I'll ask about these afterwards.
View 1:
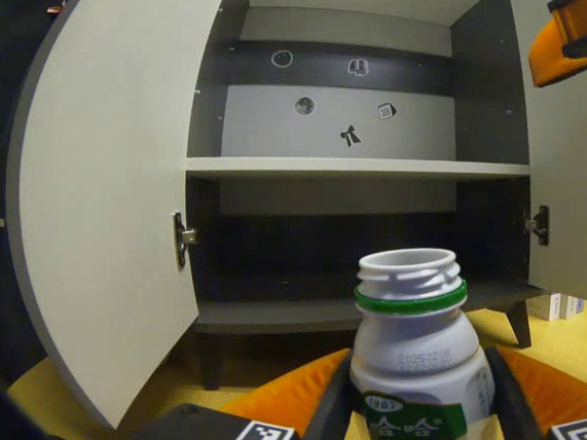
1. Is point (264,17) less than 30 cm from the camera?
No.
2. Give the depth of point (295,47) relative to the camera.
63.2 cm.
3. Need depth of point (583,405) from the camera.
5.8 cm.
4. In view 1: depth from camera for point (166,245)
32.8 cm.
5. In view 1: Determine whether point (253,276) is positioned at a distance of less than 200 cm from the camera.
Yes.
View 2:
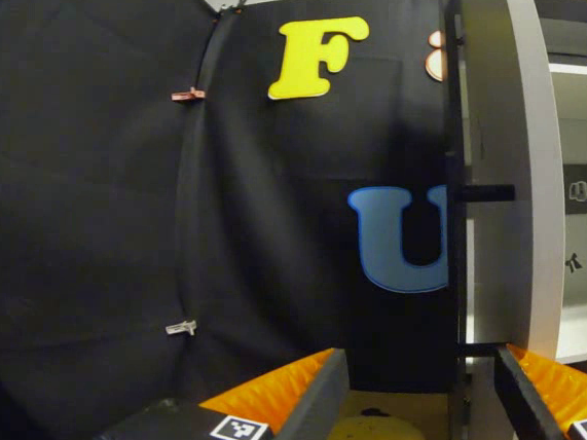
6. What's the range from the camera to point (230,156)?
89.7 cm.
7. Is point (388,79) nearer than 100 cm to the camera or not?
Yes.
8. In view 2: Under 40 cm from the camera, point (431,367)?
No.
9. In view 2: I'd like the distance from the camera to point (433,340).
82.3 cm.
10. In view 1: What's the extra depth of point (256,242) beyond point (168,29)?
40.8 cm.
